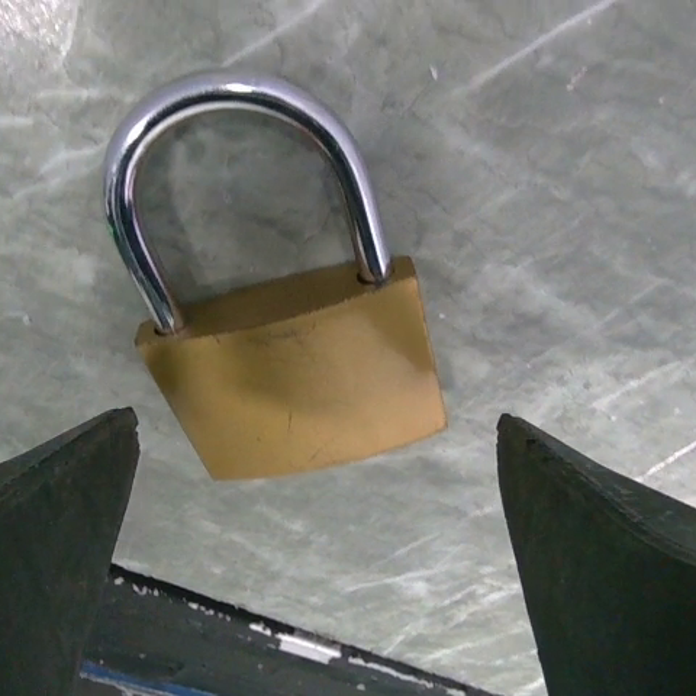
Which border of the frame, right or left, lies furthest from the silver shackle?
right

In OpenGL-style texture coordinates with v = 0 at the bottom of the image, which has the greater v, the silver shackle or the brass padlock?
the silver shackle

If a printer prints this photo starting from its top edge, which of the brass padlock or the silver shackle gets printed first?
the silver shackle

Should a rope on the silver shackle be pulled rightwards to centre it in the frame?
yes

